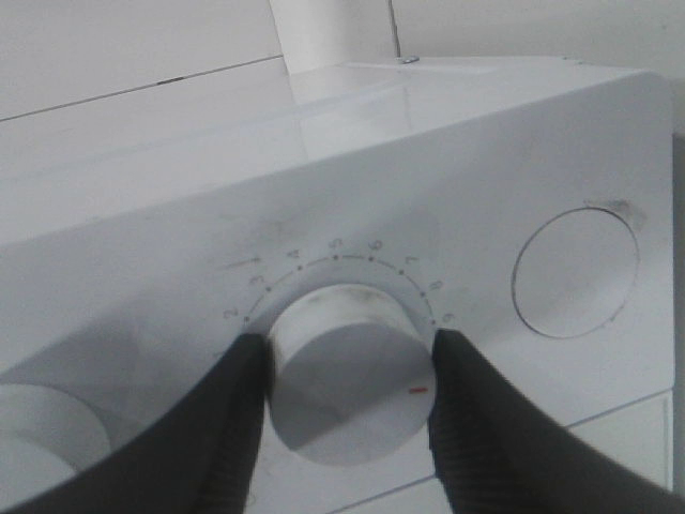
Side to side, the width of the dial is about 3.3 cm.
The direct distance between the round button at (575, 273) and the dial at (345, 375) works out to 6.7 cm.
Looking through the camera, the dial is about 10.7 cm away.
